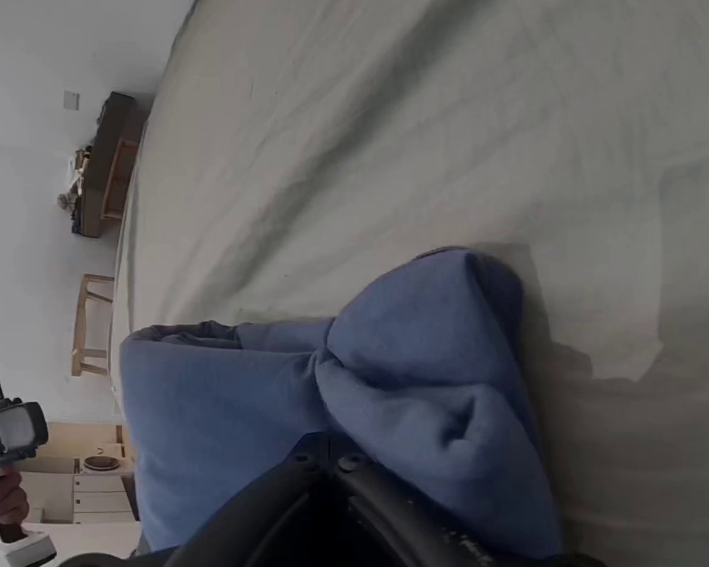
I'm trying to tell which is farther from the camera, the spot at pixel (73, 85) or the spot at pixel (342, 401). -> the spot at pixel (73, 85)
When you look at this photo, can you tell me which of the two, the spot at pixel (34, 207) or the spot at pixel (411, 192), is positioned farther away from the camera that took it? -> the spot at pixel (34, 207)
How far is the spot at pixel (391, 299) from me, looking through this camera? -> ~9.5 cm
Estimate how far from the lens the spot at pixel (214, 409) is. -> ~11.4 cm
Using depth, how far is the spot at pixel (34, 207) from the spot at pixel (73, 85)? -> ~104.1 cm
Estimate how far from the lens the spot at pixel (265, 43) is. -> ~26.0 cm
